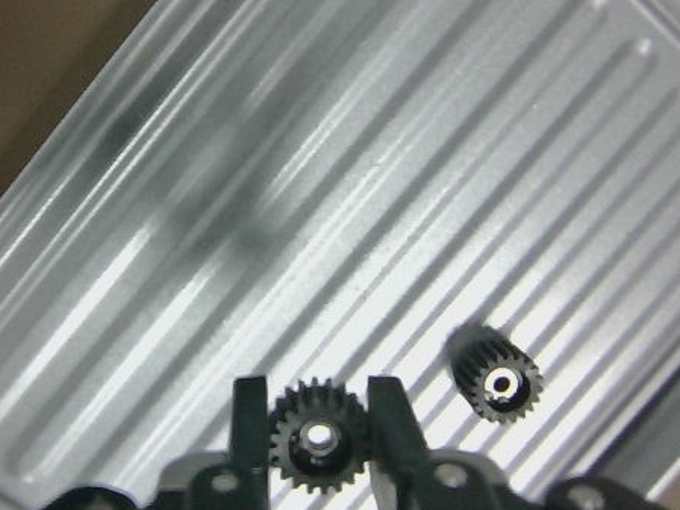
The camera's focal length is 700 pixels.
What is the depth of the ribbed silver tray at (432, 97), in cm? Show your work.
Actual span ≈ 21.9 cm
Edges: (107, 66), (595, 460)
Span in the image = √((595 - 107)² + (460 - 66)²) = 627 px
Distance from the camera = focal length × actual span / span in the image = 700 × 21.9 / 627 = 24.4 cm
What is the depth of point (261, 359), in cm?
23.6
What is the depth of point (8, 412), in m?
0.228
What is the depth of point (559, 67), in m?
0.232
